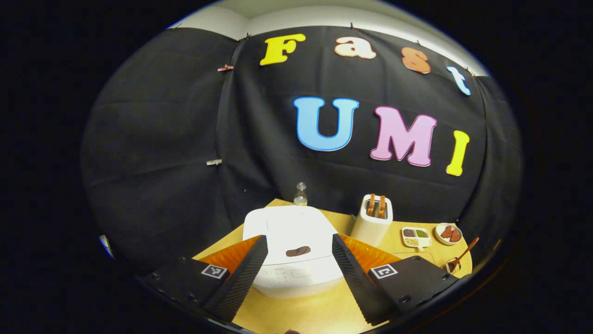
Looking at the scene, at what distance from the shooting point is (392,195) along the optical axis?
65.6 centimetres

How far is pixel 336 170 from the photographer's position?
0.729m

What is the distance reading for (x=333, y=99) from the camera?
25.27 inches

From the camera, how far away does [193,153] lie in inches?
27.54

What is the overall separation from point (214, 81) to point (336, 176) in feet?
3.330

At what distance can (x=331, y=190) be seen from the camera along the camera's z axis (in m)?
0.761

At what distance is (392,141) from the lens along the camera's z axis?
597 mm

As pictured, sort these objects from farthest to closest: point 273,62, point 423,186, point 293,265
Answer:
point 273,62, point 423,186, point 293,265

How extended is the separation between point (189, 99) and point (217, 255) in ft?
2.980

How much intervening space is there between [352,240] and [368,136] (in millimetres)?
642

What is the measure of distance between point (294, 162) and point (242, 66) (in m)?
0.854

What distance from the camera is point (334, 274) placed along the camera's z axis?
20.1cm

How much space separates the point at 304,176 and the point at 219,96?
2.679 ft

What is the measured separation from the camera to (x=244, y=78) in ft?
2.409

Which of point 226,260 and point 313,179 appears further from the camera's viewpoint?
point 313,179

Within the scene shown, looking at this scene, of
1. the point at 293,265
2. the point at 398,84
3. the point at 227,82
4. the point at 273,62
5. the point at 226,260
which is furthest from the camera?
the point at 227,82

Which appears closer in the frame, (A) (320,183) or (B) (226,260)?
(B) (226,260)

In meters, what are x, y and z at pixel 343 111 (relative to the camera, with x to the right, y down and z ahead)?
(0.217, -0.325, 0.645)

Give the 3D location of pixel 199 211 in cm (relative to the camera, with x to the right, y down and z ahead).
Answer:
(-62.7, 29.4, 75.9)

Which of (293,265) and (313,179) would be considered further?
(313,179)

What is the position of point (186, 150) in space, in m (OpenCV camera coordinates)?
(-0.624, -0.127, 0.652)

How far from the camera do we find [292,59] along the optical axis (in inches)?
24.91

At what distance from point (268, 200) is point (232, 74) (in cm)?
101.3
